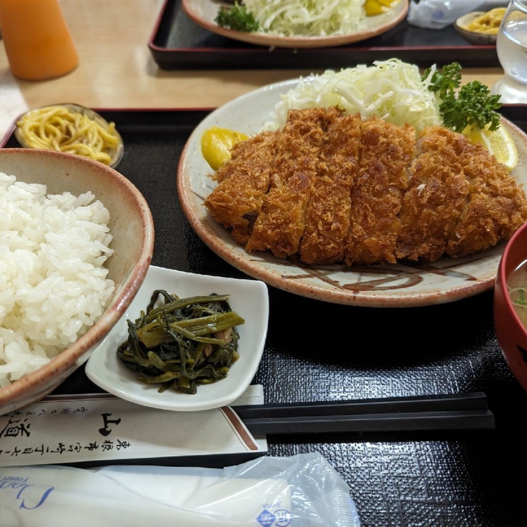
Comparing how far the black chopsticks at (370, 415) and the shredded cabbage at (367, 94) are from the camera, the farther is the shredded cabbage.
The true length of the small dish of pickles at (70, 132), not its pixel size, is 8.2 centimeters.
To fit around the pickled green vegetable at (182, 341), the fingers should spread 6.5 centimeters.
